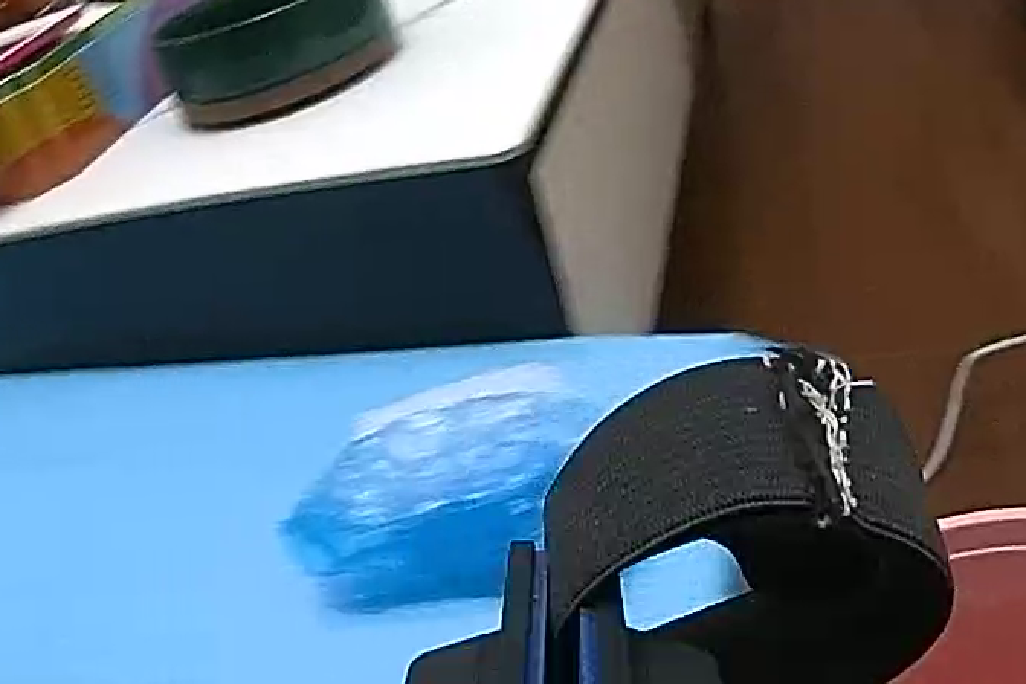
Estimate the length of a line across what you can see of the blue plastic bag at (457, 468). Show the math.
Actual size ≈ 12.0 cm
Endpoints: (353, 608), (533, 366)
Apparent size = √((533 − 353)² + (608 − 366)²) = 302 px
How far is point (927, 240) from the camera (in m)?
0.97
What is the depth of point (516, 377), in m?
0.38
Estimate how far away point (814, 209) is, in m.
1.07
